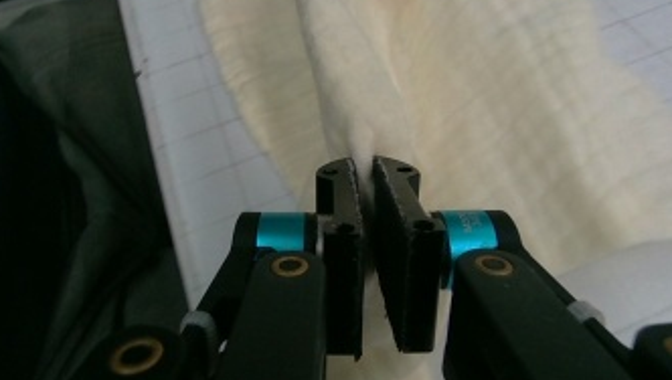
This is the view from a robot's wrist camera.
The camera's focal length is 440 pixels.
In this image, the depth of the surface at x=61, y=257 is roughly 23.7 cm.
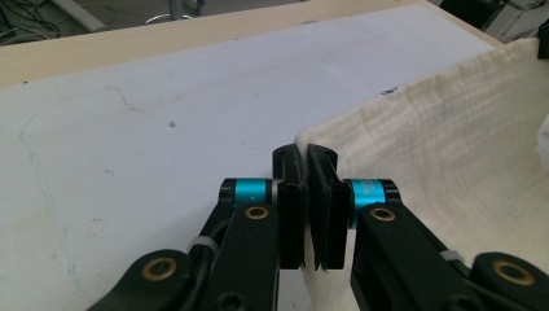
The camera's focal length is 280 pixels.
In this image, the depth of the surface at x=504, y=236 is roughly 21.7 cm.
